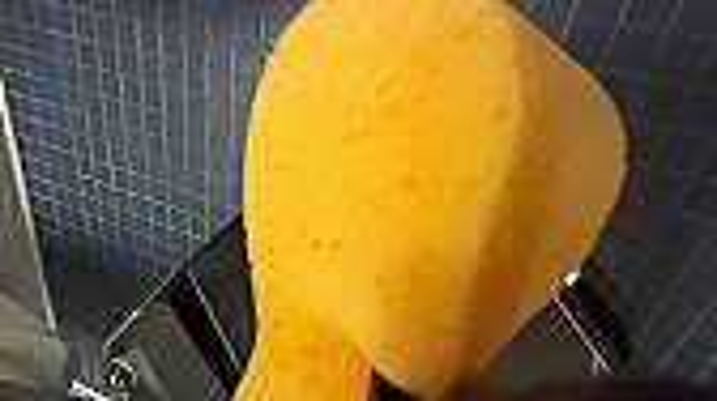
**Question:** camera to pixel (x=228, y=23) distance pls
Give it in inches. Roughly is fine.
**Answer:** 24 inches

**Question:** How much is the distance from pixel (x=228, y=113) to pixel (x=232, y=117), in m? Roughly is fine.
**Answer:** 0.01 metres

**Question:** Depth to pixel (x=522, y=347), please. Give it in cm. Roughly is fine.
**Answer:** 30 centimetres

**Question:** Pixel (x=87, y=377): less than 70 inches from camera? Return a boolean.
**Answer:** True

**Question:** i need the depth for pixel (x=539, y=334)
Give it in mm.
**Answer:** 295 millimetres

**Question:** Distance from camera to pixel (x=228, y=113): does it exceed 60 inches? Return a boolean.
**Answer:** False

